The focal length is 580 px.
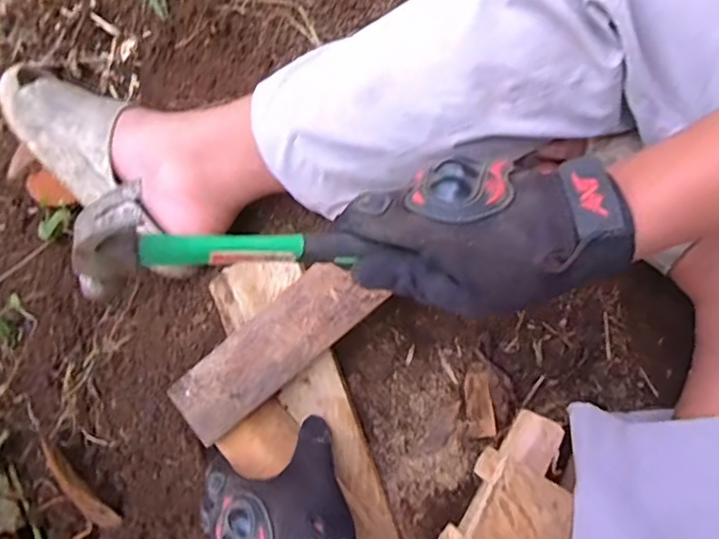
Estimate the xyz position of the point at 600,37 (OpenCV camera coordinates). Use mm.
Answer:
(152, -146, 375)

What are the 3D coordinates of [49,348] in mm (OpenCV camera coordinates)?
(-357, 91, 651)

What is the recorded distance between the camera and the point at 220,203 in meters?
0.533

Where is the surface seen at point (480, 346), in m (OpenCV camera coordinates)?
(0.107, 0.068, 0.520)

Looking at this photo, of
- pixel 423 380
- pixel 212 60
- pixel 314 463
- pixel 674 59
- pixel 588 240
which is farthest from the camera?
pixel 212 60

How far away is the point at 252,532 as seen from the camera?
1.323ft

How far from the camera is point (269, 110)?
1.552ft

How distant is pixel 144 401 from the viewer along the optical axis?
56.6 centimetres

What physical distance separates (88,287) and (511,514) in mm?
313

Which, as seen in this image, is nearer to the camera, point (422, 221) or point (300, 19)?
point (422, 221)

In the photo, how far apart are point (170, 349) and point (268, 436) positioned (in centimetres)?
13.0

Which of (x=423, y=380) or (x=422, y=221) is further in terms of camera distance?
(x=423, y=380)

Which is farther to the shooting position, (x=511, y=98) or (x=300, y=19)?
(x=300, y=19)

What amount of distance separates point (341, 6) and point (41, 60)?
51.4 cm

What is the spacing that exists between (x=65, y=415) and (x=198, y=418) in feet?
0.687

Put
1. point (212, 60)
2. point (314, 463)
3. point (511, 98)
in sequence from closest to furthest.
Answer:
point (511, 98) < point (314, 463) < point (212, 60)

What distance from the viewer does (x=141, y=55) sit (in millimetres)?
781

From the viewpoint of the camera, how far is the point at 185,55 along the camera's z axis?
70.6 cm

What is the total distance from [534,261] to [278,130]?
0.808 feet

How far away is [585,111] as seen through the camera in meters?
0.405

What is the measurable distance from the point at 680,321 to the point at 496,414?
0.186 m

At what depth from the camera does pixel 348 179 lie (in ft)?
1.547

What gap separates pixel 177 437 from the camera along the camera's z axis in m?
0.544
